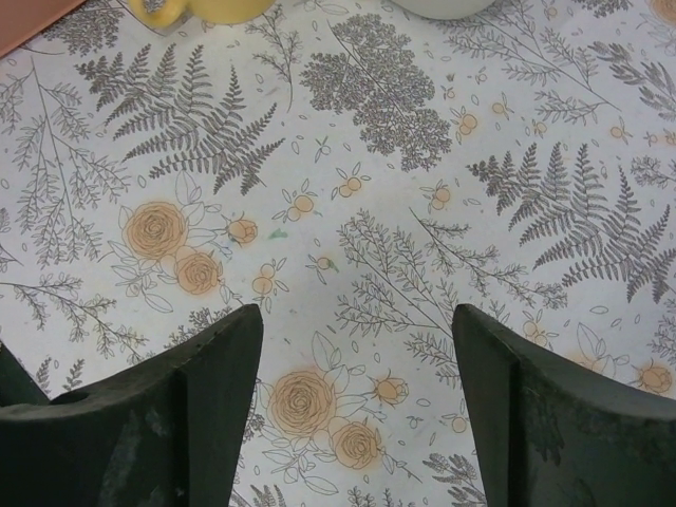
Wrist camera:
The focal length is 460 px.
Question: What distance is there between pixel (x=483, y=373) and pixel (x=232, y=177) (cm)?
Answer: 24.1 cm.

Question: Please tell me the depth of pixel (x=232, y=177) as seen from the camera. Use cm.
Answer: 31.3 cm.

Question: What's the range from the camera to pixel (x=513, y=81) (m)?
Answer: 0.331 m.

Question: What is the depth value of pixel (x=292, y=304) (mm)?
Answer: 294 mm.

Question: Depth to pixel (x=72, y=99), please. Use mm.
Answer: 326 mm.

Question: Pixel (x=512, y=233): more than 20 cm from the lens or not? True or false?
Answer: True.

